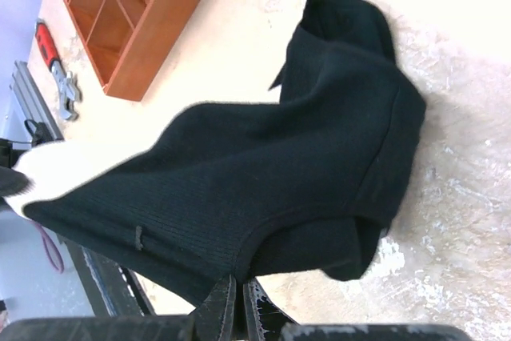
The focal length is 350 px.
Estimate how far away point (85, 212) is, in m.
0.154
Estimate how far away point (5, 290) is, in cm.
86.5
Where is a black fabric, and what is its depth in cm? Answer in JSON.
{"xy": [261, 192], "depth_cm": 16.1}
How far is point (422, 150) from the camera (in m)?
0.237
